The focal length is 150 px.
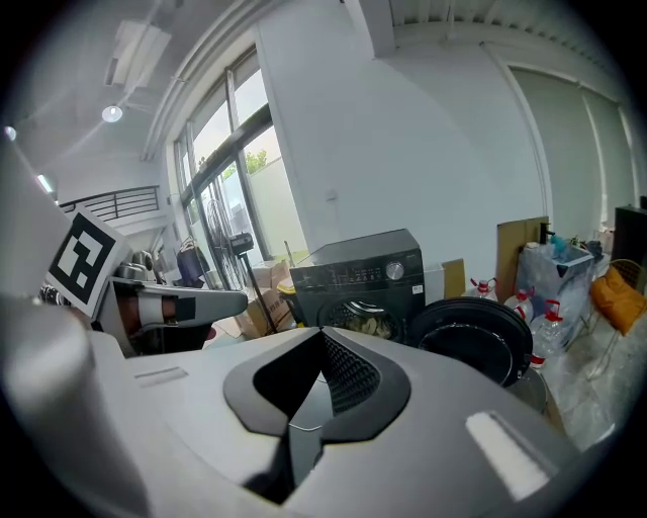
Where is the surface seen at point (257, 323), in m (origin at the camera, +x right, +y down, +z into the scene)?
(-0.671, 0.694, 1.393)

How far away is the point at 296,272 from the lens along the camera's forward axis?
2.372ft

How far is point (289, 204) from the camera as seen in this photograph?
180.8 cm

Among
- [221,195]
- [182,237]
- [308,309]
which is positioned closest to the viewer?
[308,309]

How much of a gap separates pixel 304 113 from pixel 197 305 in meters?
1.686

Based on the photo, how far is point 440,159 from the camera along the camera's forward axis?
2.800 feet

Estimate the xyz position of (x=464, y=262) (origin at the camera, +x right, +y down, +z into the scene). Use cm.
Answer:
(112.5, 6.7, 97.5)

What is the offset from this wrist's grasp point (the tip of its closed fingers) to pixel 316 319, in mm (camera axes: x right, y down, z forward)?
(-31, 287, 658)

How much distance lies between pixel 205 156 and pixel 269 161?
1.778m

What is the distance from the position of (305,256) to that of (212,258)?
2.410m

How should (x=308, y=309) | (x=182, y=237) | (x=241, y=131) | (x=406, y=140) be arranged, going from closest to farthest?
(x=308, y=309), (x=406, y=140), (x=241, y=131), (x=182, y=237)

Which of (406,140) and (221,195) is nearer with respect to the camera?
(406,140)

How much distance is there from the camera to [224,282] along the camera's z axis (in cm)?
302.3

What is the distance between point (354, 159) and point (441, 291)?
1218 mm

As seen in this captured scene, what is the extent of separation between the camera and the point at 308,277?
27.37 inches

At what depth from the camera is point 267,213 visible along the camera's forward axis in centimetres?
201.0

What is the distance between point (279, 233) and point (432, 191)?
176.1 centimetres

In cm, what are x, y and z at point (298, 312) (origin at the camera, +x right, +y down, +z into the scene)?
(-24.7, 56.3, 142.5)

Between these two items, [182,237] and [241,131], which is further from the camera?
[182,237]

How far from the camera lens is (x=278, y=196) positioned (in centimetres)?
184.8

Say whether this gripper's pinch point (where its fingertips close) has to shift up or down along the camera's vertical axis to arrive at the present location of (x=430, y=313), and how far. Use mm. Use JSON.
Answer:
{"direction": "down", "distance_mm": 144}

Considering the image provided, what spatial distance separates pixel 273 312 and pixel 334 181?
146.2 centimetres

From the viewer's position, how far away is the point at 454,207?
912mm

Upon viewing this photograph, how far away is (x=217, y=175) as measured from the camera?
225.5 centimetres

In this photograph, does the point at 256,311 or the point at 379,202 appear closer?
the point at 379,202

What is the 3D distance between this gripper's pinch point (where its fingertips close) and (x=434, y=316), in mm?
510

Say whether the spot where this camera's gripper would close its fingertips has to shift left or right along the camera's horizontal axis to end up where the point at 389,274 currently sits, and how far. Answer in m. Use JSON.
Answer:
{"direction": "right", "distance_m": 0.243}
